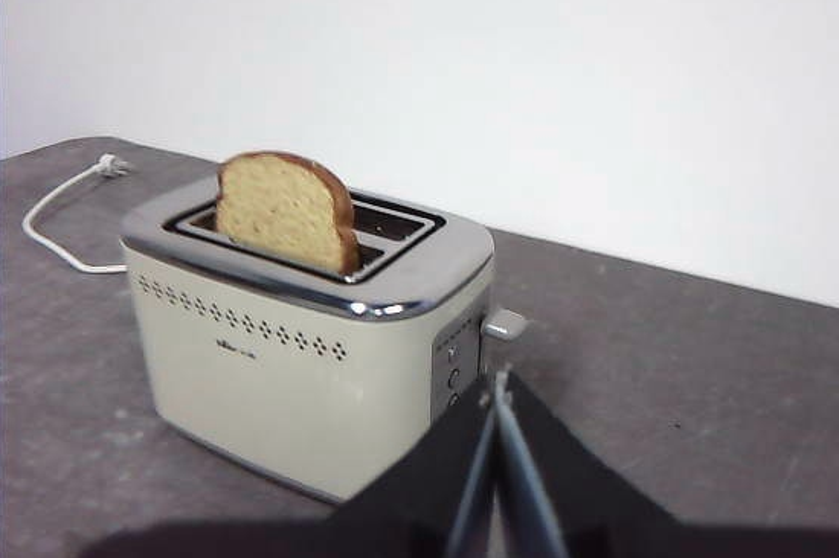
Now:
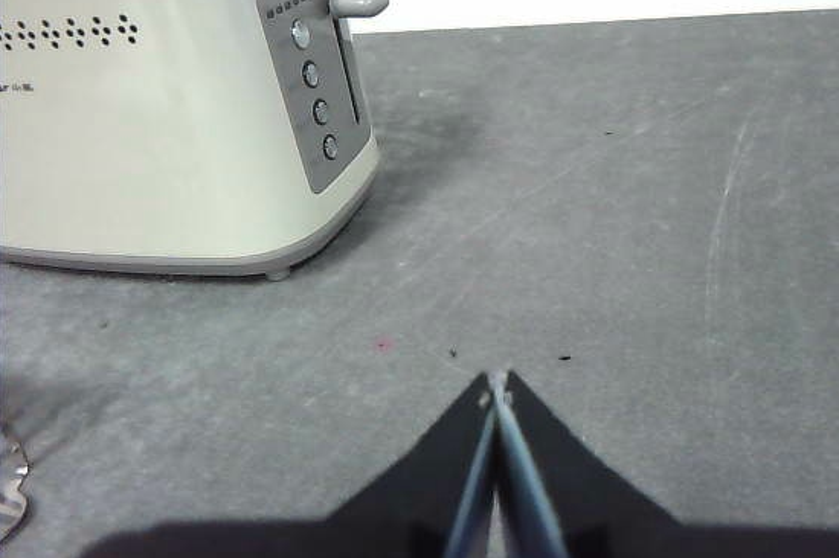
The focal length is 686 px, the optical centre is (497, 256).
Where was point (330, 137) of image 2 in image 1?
hidden
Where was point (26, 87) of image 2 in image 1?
[250, 355]
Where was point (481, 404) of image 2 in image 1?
on the gripper
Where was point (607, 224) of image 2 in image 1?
hidden
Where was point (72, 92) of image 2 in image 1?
[284, 371]
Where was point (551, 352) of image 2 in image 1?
out of view
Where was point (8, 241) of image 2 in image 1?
[191, 427]
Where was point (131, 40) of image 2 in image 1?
[339, 358]
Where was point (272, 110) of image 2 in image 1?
[420, 412]
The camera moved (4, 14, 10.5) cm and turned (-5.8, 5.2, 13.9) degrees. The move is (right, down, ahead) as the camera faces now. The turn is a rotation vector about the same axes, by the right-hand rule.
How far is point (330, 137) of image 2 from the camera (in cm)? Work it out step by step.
In image 1: hidden, so can't triangulate
Estimated depth ~ 37.8 cm
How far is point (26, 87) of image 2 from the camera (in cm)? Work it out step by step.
In image 1: (250, 355)
Lens distortion: small
With the camera's turn undone = (250, 355) rotated by (5.8, -5.2, -13.9) degrees = (206, 353)
Shift in y = 353 - 87 = 266 px
Pixels from centre = 353 - 256 = 97 px
Depth = (focal length * move down - pixels from centre * move ahead) / shift = (686 * 14 - 97 * 10.5) / 266 = (9604 - 1018.5) / 266 = 8585.5 / 266 = 32.3 cm
